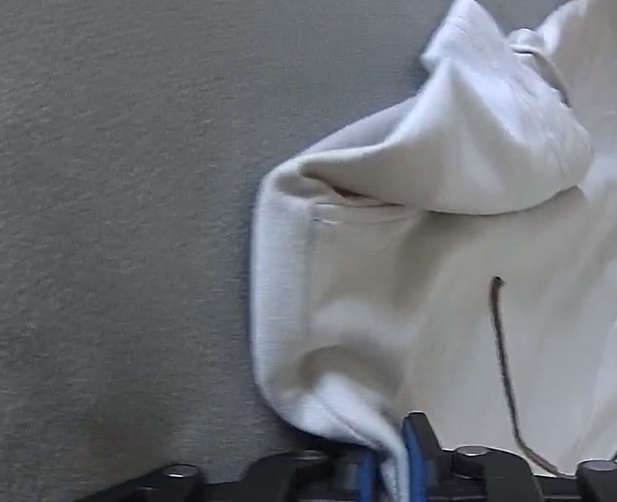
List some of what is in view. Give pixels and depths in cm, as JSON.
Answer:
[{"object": "grey sofa cushion", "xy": [53, 90], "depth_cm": 9.8}]

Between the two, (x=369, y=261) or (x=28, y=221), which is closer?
(x=28, y=221)

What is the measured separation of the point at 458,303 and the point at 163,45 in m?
0.128

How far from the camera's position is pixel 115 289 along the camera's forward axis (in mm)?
105

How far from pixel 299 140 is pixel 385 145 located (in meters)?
0.022

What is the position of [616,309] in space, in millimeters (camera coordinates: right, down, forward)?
(187, 34, 319)

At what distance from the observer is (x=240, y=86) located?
12.9 cm

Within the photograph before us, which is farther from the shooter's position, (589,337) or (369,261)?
(589,337)

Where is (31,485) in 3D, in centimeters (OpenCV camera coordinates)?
(-5.0, 4.0, 8.9)

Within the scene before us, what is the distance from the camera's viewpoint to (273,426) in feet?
0.416

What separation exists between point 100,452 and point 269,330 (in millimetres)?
45

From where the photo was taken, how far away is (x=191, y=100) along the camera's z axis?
12.0 cm

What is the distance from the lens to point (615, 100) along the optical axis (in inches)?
14.07

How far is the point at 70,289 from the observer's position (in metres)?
0.099

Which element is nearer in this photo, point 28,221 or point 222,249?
point 28,221

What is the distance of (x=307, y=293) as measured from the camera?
130mm

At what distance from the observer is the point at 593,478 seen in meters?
0.084
